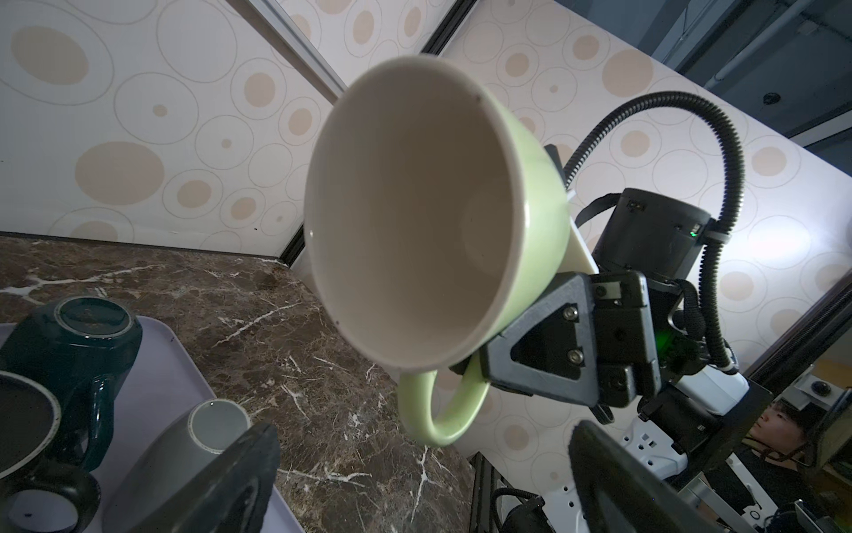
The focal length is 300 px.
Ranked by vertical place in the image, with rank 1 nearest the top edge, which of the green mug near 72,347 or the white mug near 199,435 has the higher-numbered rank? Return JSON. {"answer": "the white mug"}
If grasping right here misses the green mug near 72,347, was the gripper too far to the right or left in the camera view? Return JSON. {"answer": "right"}
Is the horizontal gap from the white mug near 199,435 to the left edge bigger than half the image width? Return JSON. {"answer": "no"}
